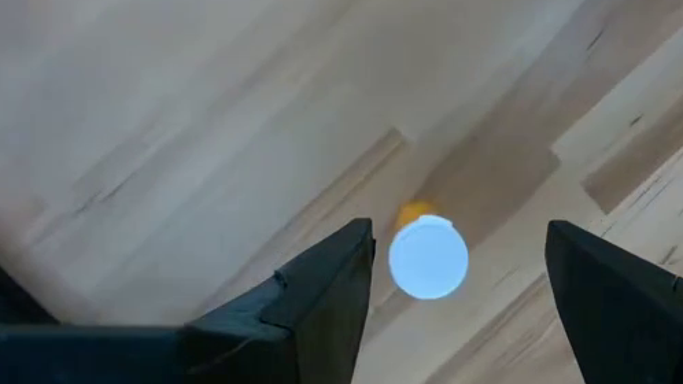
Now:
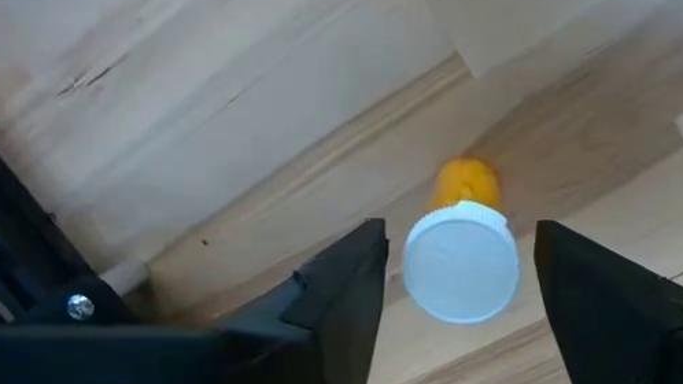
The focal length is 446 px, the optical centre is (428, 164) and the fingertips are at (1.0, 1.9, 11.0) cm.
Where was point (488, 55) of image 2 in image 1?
[417, 125]
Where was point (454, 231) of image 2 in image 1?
[421, 234]
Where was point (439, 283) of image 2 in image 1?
[415, 271]
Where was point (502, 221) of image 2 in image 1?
[452, 226]
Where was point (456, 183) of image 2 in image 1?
[414, 213]
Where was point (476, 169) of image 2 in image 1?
[424, 205]
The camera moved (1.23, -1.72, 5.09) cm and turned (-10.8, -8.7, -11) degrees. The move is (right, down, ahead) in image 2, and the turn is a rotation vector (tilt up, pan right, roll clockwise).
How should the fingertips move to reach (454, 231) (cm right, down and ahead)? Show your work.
In image 1: (421, 234)
Lens distortion: small
Corrected for the turn = (421, 234) rotated by (10.8, 8.7, 11) degrees = (483, 154)
Shift in y = 154 − 231 = -77 px
Pixels from centre = 154 − 164 = -10 px
Depth = (focal length × move down − pixels from centre × move ahead) ÷ shift = (446 × (-1.72) − (-10) × 5.09) ÷ (-77) = (-767.12 − (-50.9)) ÷ (-77) = -716.22 ÷ (-77) = 9.3 cm
Right of the camera = (x − centre x) × depth ÷ focal length = (454 − 428) × 9.3 ÷ 446 = 0.5 cm
Down from the camera = (y − centre y) × depth ÷ focal length = (231 − 164) × 9.3 ÷ 446 = 1.4 cm
From the fingertips = (right, down, depth) − fingertips = (0.5, 1.4, 9.3) − (1.0, 1.9, 11.0) = (-0.5, -0.5, -1.7) cm
Between the fingers? maybe
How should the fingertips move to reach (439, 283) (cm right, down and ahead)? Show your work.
In image 1: (415, 271)
Lens distortion: small
Corrected for the turn = (415, 271) rotated by (10.8, 8.7, 11) degrees = (470, 188)
Shift in y = 188 − 283 = -95 px
Pixels from centre = 188 − 164 = 24 px
Depth = (focal length × move down − pixels from centre × move ahead) ÷ shift = (446 × (-1.72) − 24 × 5.09) ÷ (-95) = (-767.12 − 122.16) ÷ (-95) = -889.28 ÷ (-95) = 9.4 cm
Right of the camera = (x − centre x) × depth ÷ focal length = (439 − 428) × 9.4 ÷ 446 = 0.2 cm
Down from the camera = (y − centre y) × depth ÷ focal length = (283 − 164) × 9.4 ÷ 446 = 2.5 cm
From the fingertips = (right, down, depth) − fingertips = (0.2, 2.5, 9.4) − (1.0, 1.9, 11.0) = (-0.8, 0.6, -1.6) cm
Between the fingers? yes
